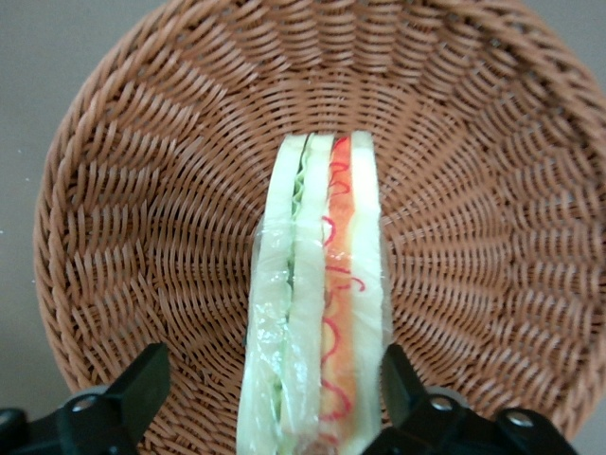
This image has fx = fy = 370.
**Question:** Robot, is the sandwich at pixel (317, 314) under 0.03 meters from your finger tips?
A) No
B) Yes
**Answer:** A)

